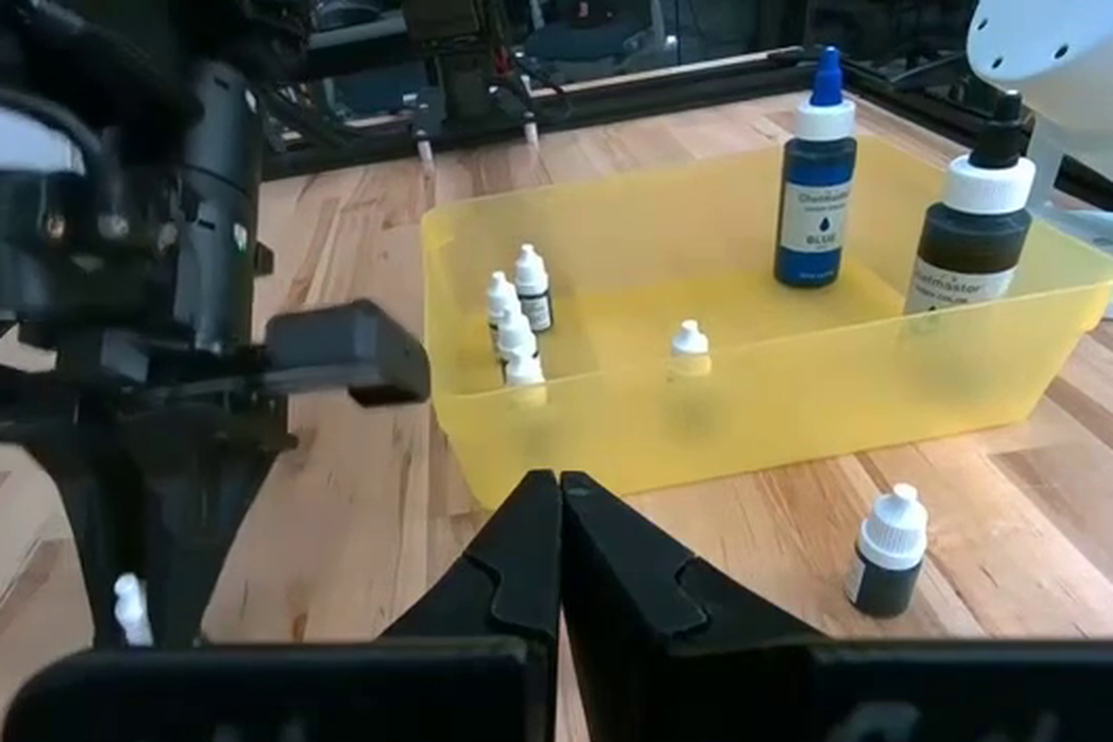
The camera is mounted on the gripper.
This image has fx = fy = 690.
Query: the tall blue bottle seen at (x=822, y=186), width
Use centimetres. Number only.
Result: 3.5
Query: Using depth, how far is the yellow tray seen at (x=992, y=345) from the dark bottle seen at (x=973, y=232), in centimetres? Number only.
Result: 4.4
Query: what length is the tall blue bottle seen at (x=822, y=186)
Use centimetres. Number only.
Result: 11.9
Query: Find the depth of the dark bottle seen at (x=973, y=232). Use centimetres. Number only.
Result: 25.2
